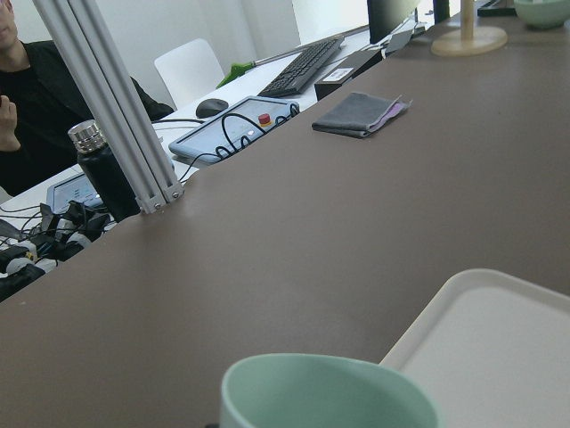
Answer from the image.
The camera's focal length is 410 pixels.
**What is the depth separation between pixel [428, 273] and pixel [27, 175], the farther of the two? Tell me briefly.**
Roughly 35.7 inches farther from the camera.

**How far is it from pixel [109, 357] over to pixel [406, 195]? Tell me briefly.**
Close to 15.0 inches.

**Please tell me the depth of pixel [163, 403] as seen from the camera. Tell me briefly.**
Depth: 14.2 inches.

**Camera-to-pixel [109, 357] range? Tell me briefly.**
Somewhere near 16.6 inches.

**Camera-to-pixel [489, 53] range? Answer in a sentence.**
I'd estimate 32.2 inches.

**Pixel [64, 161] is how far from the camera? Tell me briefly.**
Depth: 55.8 inches.

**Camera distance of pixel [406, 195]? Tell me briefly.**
Roughly 20.2 inches from the viewpoint.

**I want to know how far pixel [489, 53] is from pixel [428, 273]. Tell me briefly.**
roughly 24.4 inches

